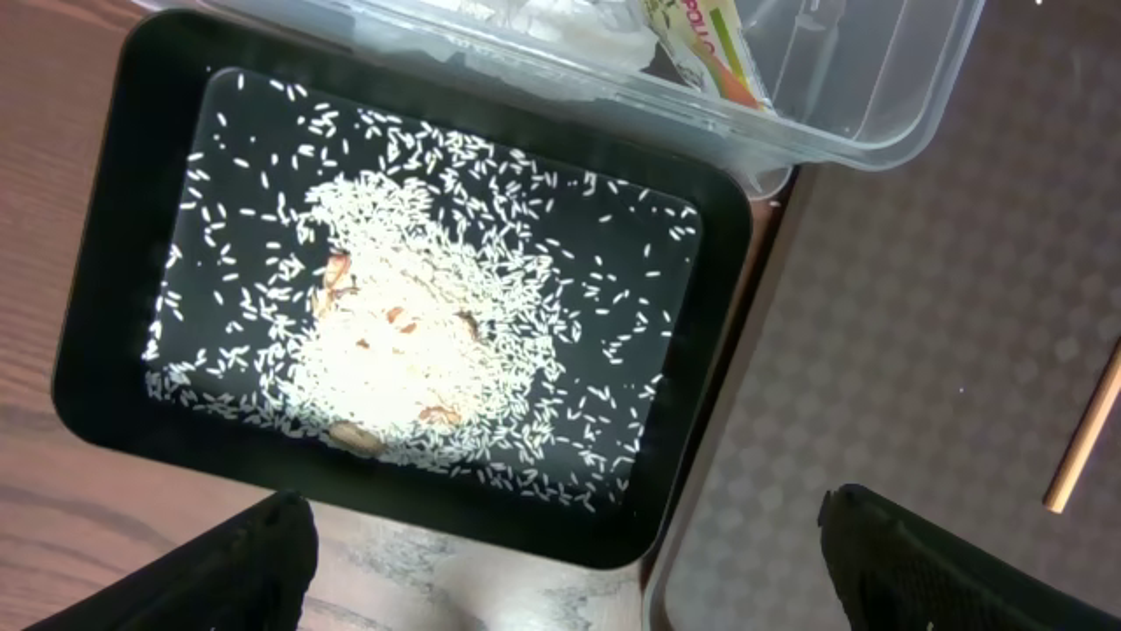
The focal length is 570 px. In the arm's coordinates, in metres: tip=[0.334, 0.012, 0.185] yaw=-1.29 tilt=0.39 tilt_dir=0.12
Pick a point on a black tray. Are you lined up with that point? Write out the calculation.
Black tray: at (184, 44)
Going straight down, the gripper lands at: (536, 355)
Gap right in the picture ~ -0.154 m
Gap up in the picture ~ 0.138 m
Picture right, in the arm's axes = (cos(yaw), sin(yaw)) = (cos(-1.29), sin(-1.29)) = (0.277, -0.961)
Picture up, in the arm's axes = (-sin(yaw), cos(yaw)) = (0.961, 0.277)
Move = gap right * picture right + gap up * picture up = -0.154 * (0.277, -0.961) + 0.138 * (0.961, 0.277) = (0.090, 0.186) m
Goal = tip + move = (0.334, 0.012) + (0.090, 0.186) = (0.424, 0.198) m
Distance to move = sqrt(0.090**2 + 0.186**2) = 0.207 m
Lined up (within 0.02 m)? 0.207 >= 0.02, so no
